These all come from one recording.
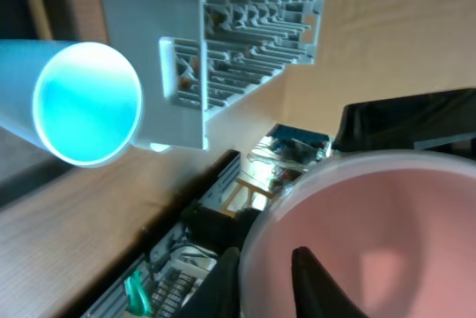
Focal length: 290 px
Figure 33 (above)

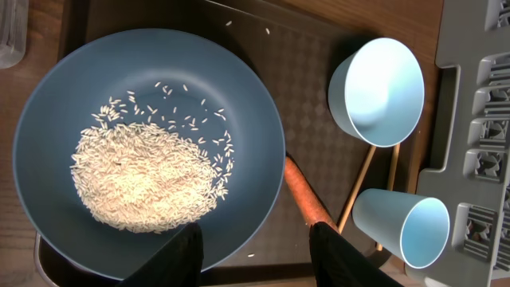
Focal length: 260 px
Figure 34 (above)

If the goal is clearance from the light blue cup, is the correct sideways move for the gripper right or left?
Left.
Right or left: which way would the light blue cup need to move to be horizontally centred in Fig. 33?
Right.
